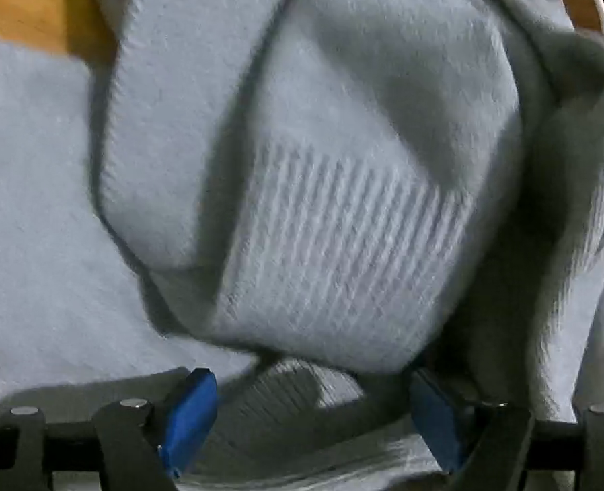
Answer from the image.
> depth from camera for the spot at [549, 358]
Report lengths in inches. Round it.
Estimated at 6 in.
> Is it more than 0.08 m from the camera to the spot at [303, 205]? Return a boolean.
true
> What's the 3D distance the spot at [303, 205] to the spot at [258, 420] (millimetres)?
The distance is about 82 mm.
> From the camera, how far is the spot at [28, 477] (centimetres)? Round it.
Approximately 6 cm.
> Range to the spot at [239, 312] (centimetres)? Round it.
Roughly 15 cm.
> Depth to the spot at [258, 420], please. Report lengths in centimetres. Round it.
The depth is 18 cm.
